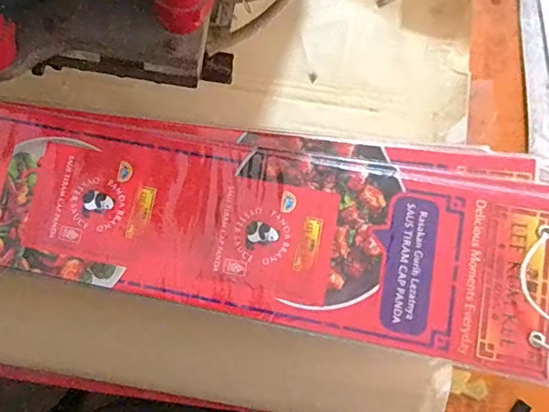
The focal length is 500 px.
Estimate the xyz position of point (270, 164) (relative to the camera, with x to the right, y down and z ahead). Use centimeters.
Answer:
(-0.5, -2.7, 32.7)

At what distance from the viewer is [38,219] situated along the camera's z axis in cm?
30.0

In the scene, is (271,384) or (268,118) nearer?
(271,384)

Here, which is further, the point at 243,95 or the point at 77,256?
the point at 243,95

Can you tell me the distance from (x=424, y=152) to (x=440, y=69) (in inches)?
6.72

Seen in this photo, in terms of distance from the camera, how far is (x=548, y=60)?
1.726ft

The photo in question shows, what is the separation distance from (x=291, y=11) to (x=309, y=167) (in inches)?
8.73

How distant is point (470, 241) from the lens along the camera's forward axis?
32.7cm

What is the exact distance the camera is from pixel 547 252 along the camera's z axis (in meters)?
0.325

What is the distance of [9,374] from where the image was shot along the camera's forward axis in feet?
1.267

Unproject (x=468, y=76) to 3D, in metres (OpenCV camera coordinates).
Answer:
(0.166, -0.114, 0.484)

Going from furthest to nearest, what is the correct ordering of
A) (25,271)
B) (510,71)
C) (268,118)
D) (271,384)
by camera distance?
1. (510,71)
2. (268,118)
3. (271,384)
4. (25,271)

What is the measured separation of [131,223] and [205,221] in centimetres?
4.7

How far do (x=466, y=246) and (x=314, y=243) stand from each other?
0.088 meters

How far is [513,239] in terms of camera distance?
327mm

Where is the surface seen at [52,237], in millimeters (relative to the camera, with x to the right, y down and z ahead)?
(-142, 20, 299)

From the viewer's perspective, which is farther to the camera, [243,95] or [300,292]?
[243,95]

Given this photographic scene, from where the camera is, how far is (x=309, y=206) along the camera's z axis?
1.063ft

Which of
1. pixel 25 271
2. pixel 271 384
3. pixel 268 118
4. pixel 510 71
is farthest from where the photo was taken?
pixel 510 71

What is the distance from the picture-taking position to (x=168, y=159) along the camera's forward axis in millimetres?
319

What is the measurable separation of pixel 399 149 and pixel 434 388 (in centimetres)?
21.4

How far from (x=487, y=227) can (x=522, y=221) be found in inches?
0.78

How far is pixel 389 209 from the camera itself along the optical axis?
32.8 centimetres
